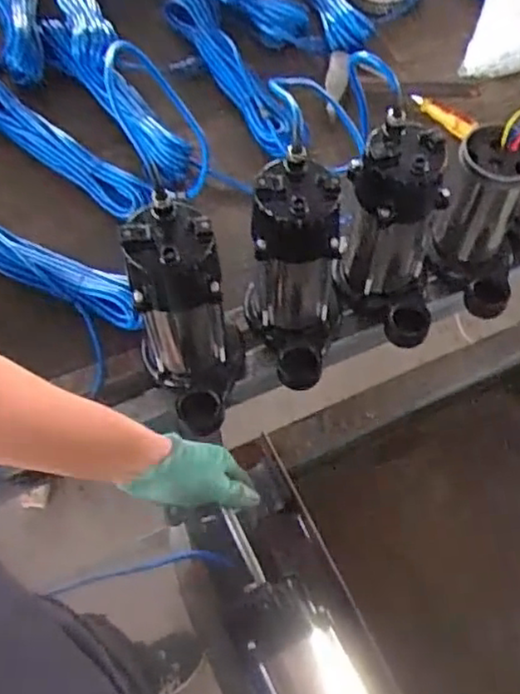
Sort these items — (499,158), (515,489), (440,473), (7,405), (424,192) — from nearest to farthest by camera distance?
(7,405), (424,192), (499,158), (440,473), (515,489)

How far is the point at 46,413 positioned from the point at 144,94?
674 millimetres

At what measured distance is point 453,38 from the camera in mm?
1148

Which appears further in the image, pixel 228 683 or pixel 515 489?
pixel 515 489

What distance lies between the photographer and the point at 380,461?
2.993 feet

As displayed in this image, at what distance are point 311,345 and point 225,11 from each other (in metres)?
0.699

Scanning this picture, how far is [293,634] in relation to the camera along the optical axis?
1.949 ft

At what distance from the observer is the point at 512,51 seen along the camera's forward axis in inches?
41.76

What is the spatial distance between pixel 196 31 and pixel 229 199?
322 mm

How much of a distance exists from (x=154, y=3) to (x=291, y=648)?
3.536 feet

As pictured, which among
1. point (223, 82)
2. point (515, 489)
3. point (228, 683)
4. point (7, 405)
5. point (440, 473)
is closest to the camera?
point (7, 405)

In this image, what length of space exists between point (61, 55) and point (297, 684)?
959 millimetres

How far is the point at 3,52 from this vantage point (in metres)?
1.097

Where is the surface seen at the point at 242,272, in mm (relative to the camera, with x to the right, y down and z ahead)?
(-26, -119, 1093)

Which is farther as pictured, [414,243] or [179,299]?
[414,243]

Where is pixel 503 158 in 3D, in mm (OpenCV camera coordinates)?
(297, -228, 808)

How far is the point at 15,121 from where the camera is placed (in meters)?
1.031

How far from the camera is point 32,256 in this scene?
0.891 meters

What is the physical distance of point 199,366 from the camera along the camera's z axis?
0.780 metres

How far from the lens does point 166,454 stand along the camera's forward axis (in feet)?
2.084

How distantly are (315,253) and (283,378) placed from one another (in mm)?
196

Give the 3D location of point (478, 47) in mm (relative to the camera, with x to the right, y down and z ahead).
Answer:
(357, -485, 1104)

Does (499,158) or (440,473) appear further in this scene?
(440,473)
